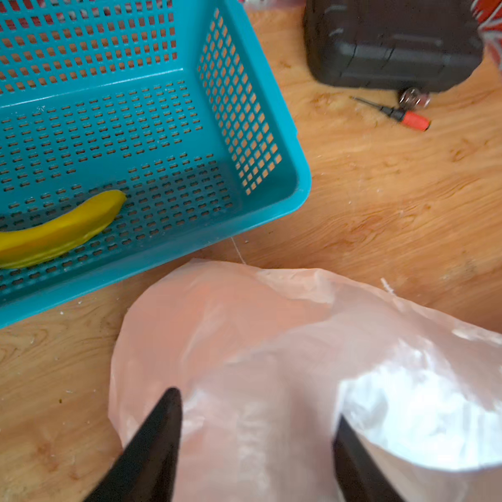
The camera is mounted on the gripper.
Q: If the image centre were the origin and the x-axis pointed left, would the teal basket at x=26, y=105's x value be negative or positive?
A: positive
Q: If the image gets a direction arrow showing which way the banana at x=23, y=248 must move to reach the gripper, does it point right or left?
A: right
